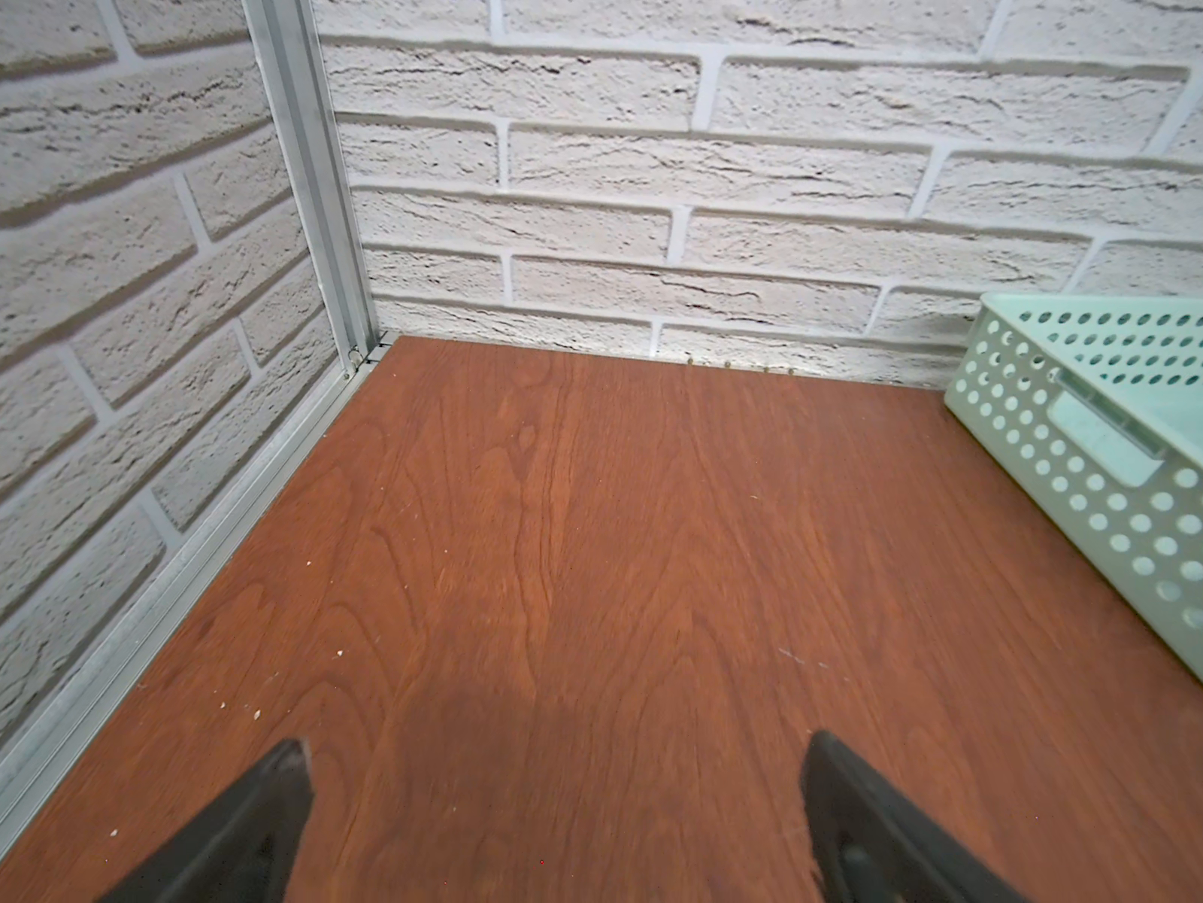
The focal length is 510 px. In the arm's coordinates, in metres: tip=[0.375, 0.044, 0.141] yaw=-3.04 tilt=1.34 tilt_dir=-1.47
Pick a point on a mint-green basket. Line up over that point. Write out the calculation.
Mint-green basket: pixel (1124, 399)
Going straight down, the gripper lands: below the picture
Offset right in the picture ~ 0.305 m
Offset up in the picture ~ 0.188 m
Picture right, in the arm's axes = (cos(yaw), sin(yaw)) = (cos(-3.04), sin(-3.04)) = (-0.995, -0.101)
Picture up, in the arm's axes = (-sin(yaw), cos(yaw)) = (0.101, -0.995)
Move = offset right * picture right + offset up * picture up = 0.305 * (-0.995, -0.101) + 0.188 * (0.101, -0.995) = (-0.284, -0.218) m
Target = tip + move = (0.375, 0.044) + (-0.284, -0.218) = (0.091, -0.174) m
Length of the move = sqrt((-0.284)**2 + (-0.218)**2) = 0.358 m
Lined up before the move (within 0.02 m)? 0.358 >= 0.02, so no
